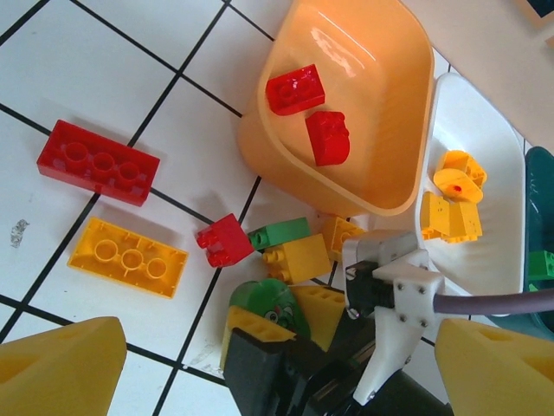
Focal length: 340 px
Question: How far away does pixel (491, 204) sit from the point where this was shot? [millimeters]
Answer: Depth: 410 millimetres.

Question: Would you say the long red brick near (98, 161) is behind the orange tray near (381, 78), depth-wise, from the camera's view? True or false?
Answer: false

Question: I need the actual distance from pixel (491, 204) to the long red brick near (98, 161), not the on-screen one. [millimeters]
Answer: It's about 422 millimetres.

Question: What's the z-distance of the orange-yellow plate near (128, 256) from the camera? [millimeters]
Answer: Looks like 214 millimetres.

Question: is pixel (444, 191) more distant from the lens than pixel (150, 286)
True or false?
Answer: true

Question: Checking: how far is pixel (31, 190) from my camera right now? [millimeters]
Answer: It's 211 millimetres away.

